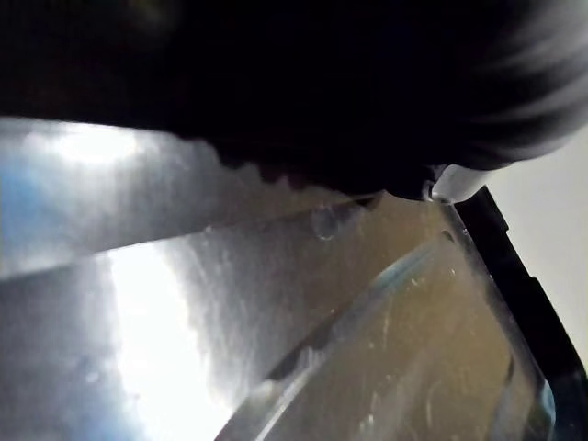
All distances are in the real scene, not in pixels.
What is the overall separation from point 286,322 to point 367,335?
0.101 ft

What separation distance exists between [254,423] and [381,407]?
0.04 m

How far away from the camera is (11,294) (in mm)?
36

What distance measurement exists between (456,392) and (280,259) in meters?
0.09

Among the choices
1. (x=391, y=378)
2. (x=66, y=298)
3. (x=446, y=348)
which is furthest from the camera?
(x=446, y=348)

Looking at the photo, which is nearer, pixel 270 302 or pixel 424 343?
pixel 270 302

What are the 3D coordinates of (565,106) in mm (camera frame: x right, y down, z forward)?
(51, -25, 55)

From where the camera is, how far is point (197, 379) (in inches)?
1.91

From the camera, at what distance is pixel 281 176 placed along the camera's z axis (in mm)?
76

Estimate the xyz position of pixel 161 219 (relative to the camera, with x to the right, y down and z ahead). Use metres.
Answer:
(-0.025, -0.003, 0.051)

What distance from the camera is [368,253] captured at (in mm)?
95

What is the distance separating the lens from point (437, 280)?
0.13m

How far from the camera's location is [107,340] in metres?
0.04

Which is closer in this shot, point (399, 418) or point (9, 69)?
point (9, 69)

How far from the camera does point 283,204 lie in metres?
0.07

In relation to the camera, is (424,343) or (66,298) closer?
(66,298)

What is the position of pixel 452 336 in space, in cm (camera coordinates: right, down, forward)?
(6.3, 4.2, 12.0)

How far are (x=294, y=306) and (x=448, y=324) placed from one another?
8.5cm

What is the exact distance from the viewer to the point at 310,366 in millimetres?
67

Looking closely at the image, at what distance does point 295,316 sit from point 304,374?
0.042 ft

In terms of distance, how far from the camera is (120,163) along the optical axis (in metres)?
0.05

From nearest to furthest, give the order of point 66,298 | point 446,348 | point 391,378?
point 66,298 < point 391,378 < point 446,348

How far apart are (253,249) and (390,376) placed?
58 mm
